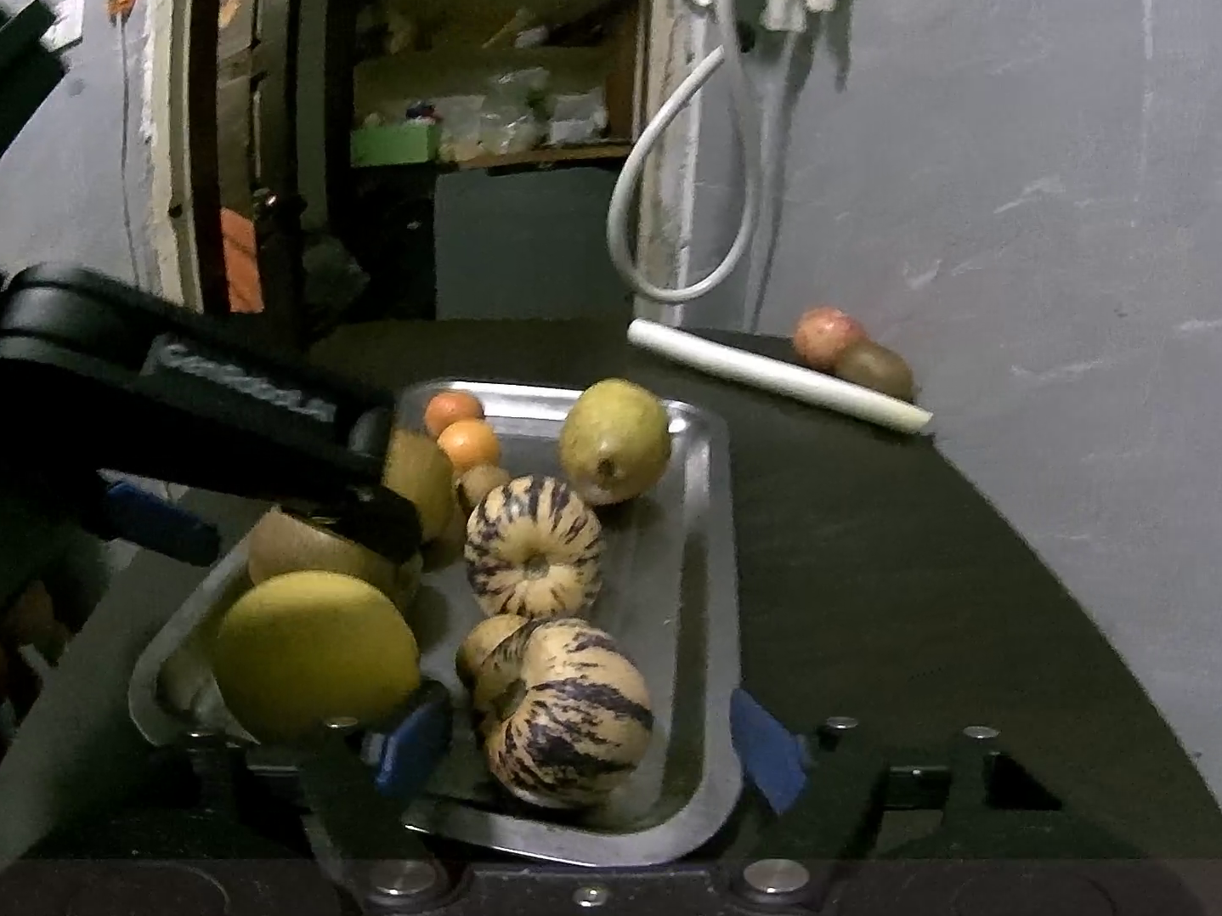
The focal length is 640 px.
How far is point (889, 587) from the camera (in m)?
0.268
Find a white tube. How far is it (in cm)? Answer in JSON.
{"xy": [807, 386], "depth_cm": 43.4}
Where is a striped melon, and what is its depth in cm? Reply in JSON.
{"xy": [534, 539], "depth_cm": 20.6}
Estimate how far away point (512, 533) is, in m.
0.205
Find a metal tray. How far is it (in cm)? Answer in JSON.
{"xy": [670, 608], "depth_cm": 24.9}
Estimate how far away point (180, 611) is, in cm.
20.7
